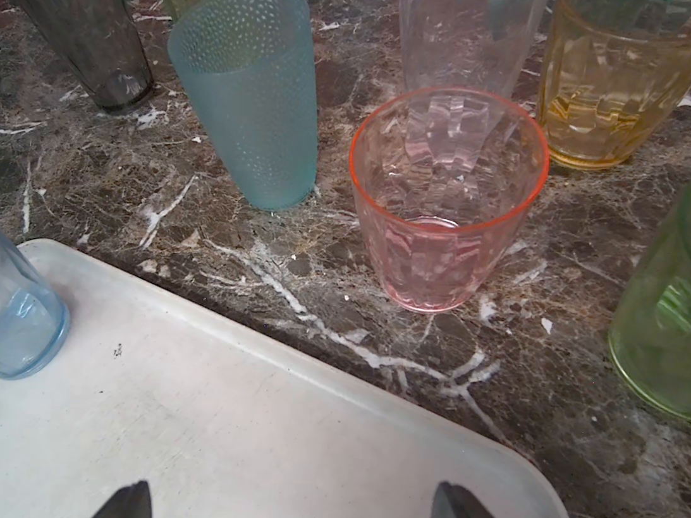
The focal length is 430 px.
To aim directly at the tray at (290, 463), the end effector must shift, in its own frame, down.
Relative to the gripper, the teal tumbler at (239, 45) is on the left.
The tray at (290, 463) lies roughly 0.13m from the fingertips.
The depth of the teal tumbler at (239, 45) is 0.27m.
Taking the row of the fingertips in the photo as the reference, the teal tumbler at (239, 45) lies above it.
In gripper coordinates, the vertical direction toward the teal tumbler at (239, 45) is up.
